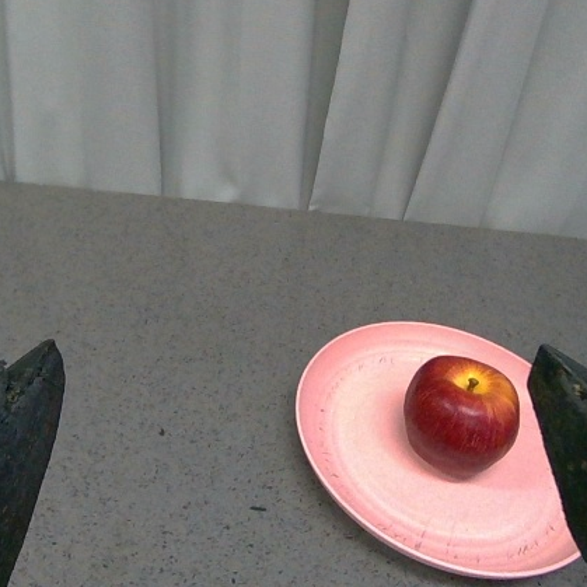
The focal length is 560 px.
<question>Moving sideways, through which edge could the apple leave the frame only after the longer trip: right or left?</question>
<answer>Left</answer>
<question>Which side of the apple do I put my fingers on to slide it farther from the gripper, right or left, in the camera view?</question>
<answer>Left</answer>
